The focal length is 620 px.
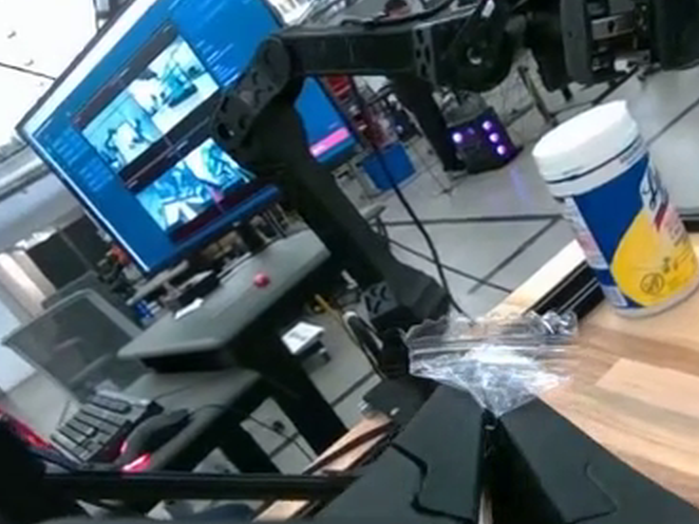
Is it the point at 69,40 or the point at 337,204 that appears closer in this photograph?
the point at 337,204

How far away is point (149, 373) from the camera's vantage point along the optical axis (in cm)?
148.2

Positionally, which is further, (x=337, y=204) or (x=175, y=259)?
(x=175, y=259)

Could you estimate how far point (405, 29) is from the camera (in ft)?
1.611

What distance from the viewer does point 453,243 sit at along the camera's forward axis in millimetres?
4307

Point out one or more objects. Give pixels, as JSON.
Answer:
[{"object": "crinkled clear wrap", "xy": [468, 380]}]

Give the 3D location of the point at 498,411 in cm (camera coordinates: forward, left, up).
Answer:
(8.5, -2.1, -2.1)

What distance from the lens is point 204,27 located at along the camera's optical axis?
3.526ft

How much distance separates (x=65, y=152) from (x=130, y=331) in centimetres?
139.4

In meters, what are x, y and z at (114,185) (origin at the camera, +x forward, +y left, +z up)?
(1.386, 0.494, 0.162)

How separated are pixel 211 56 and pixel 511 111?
5.229m

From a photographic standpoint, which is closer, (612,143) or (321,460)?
(612,143)

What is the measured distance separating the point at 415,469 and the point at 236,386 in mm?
1025

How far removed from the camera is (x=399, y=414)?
72.6 cm

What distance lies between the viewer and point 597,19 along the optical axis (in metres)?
0.334

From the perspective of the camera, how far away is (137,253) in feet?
4.864

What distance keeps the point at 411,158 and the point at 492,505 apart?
645.4 centimetres

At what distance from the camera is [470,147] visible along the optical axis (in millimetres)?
5522
